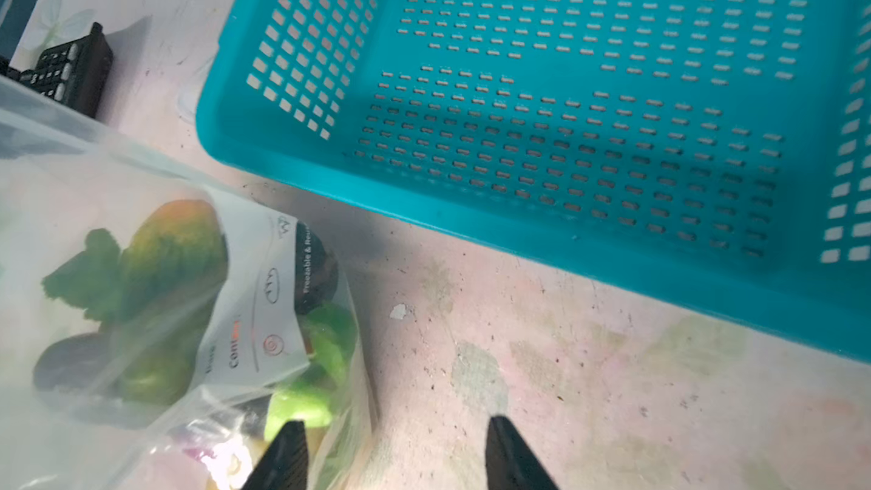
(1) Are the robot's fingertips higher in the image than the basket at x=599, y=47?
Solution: No.
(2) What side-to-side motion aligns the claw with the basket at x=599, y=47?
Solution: That's 14.3 cm right.
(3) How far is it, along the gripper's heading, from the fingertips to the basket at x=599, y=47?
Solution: The basket at x=599, y=47 is 22.4 cm ahead.
